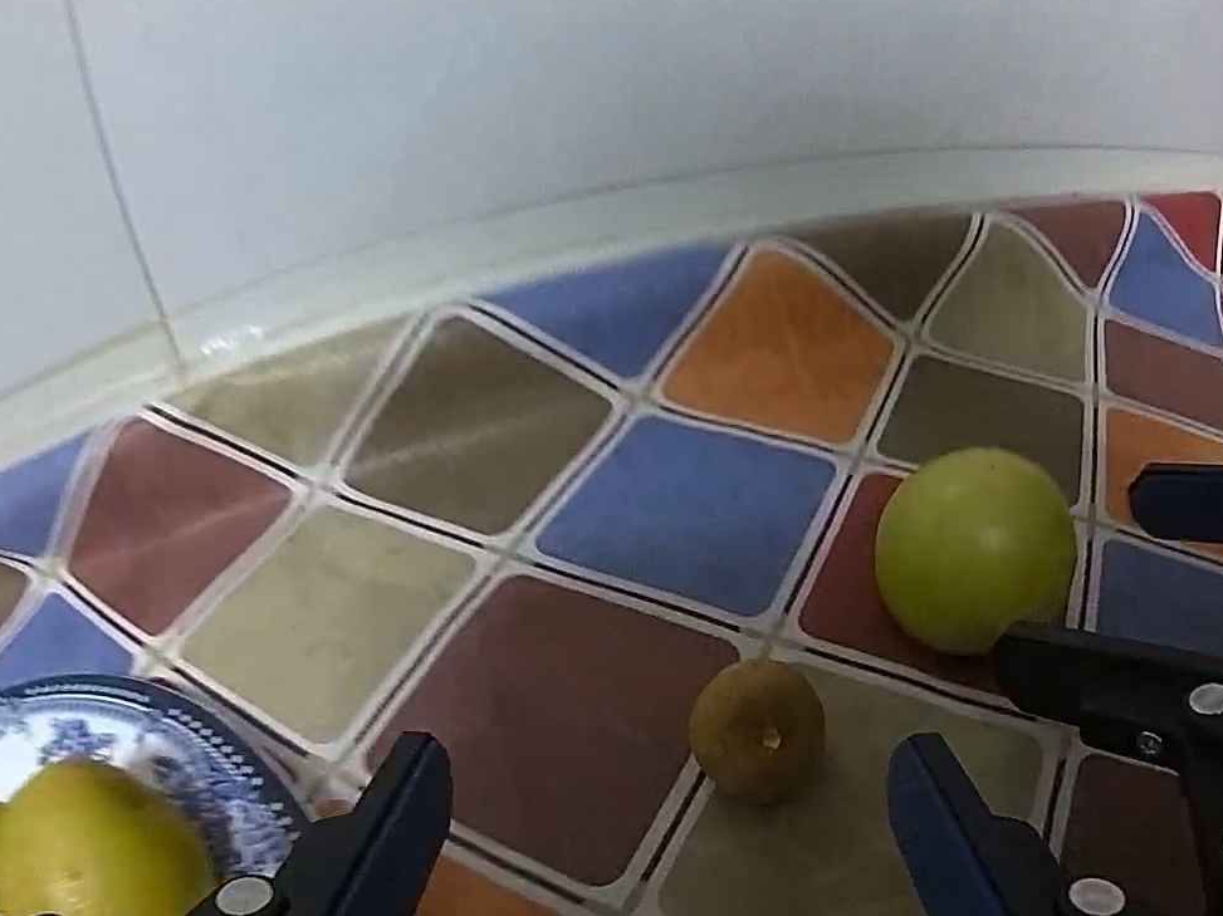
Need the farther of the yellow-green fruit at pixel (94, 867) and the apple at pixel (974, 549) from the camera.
apple
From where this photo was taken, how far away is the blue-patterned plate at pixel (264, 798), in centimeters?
14
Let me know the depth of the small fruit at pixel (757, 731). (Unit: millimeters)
145
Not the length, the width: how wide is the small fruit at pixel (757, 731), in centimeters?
3
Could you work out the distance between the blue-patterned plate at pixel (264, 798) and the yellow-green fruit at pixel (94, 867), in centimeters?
5
